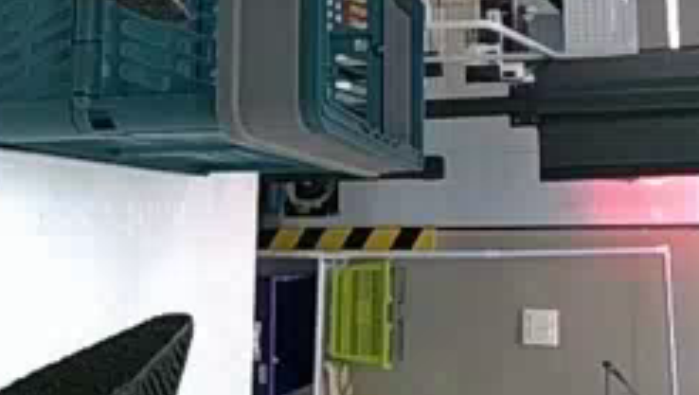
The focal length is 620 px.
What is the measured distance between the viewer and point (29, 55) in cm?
39.4

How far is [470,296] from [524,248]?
0.864ft

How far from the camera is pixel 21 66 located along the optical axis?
0.40 meters

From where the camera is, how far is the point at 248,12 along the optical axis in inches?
13.29

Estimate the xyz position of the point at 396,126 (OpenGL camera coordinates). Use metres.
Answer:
(0.048, 0.071, -0.615)

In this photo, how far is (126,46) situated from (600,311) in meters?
2.03

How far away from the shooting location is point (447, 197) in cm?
230.3

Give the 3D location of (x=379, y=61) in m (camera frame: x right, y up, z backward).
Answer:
(0.031, 0.139, -0.622)

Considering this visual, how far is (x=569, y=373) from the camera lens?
6.832ft

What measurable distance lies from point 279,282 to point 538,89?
1.11 metres

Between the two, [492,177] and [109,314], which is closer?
[109,314]

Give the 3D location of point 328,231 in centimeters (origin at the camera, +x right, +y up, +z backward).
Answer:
(-7.2, -12.7, -239.3)

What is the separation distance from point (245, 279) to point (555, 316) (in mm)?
1606

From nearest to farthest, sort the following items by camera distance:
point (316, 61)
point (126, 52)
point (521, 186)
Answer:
point (316, 61), point (126, 52), point (521, 186)

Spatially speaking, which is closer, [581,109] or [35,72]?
[35,72]

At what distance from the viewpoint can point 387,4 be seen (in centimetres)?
62.1

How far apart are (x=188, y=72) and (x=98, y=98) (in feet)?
0.17

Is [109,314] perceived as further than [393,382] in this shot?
No

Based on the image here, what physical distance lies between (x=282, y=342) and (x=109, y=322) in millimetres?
1643

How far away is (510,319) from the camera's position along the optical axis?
217.1 centimetres

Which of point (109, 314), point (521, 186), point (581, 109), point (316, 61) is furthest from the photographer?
point (521, 186)

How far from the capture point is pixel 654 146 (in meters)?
1.46

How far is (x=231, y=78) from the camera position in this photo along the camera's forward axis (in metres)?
0.34
